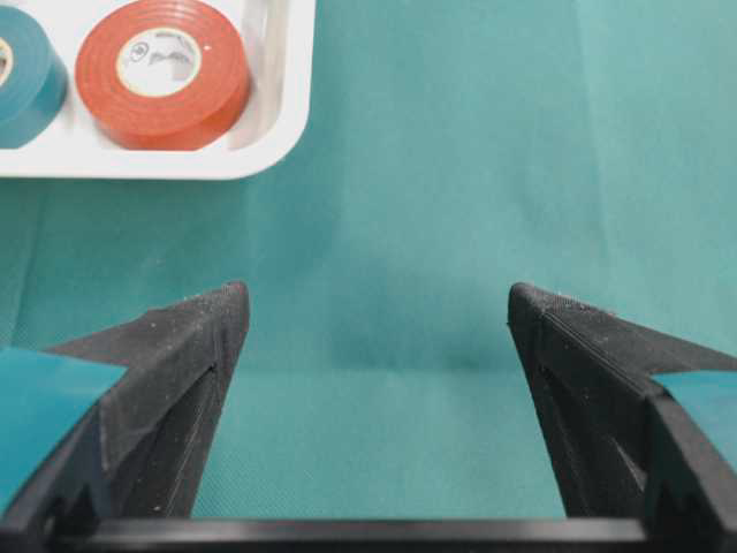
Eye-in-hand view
[INFO] depth of the red roll located at (161, 70) (cm): 33
[INFO] the surface at (590, 354) camera distance (cm): 12
[INFO] the surface at (359, 341) depth (cm): 29
[INFO] far object the surface at (631, 275) vs the surface at (699, 494): surface at (631, 275)
[INFO] the surface at (194, 431) observed depth (cm): 13
